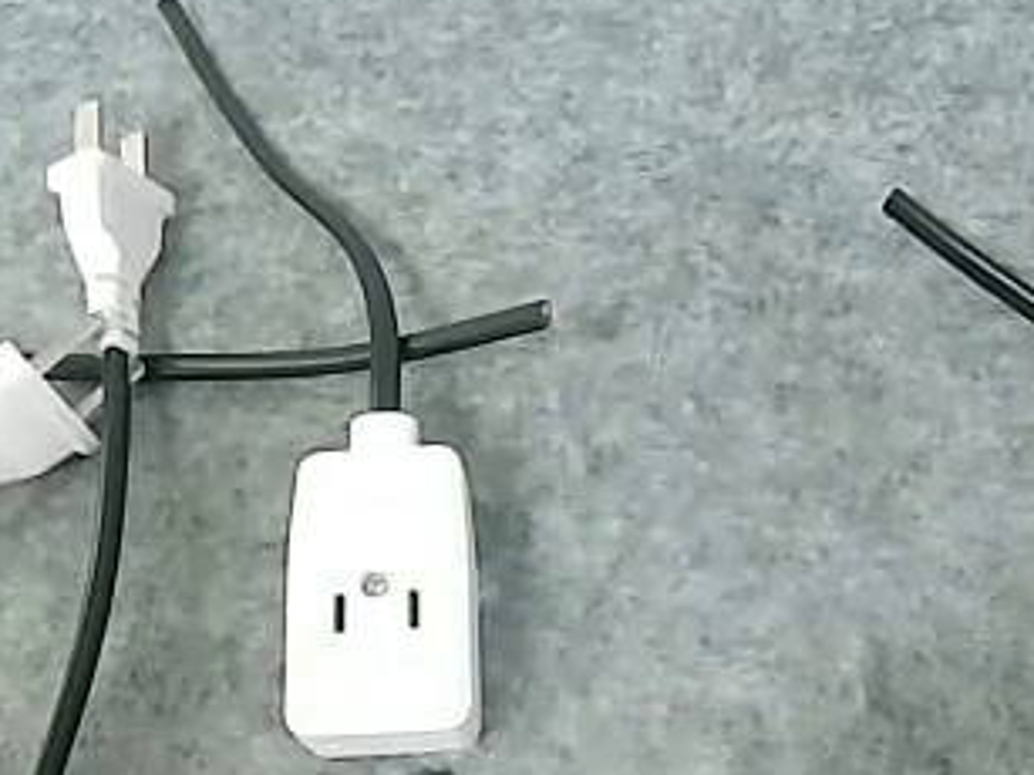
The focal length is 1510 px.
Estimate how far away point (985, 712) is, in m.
0.24
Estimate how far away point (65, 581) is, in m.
0.28
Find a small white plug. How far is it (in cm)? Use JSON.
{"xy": [119, 210], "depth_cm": 29.1}
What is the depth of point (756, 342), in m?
0.28
